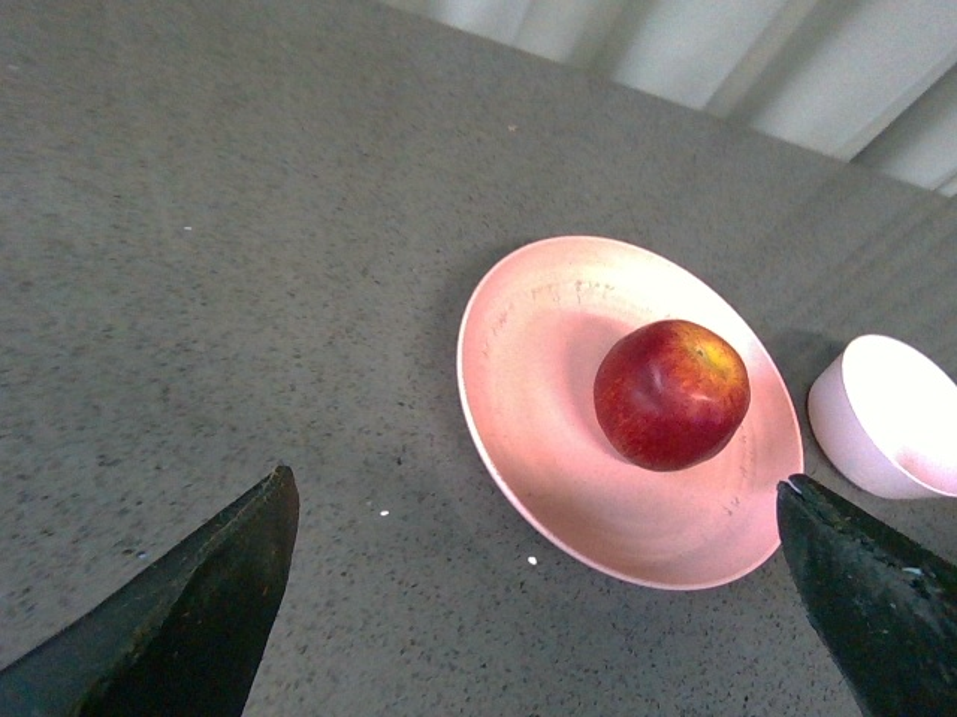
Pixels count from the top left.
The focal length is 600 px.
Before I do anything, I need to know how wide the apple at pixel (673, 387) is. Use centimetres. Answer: 7.6 centimetres
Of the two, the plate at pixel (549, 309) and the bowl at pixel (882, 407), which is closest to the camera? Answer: the plate
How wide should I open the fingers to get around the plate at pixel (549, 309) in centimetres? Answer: 21.9 centimetres
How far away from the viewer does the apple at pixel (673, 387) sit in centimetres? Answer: 30.2 centimetres
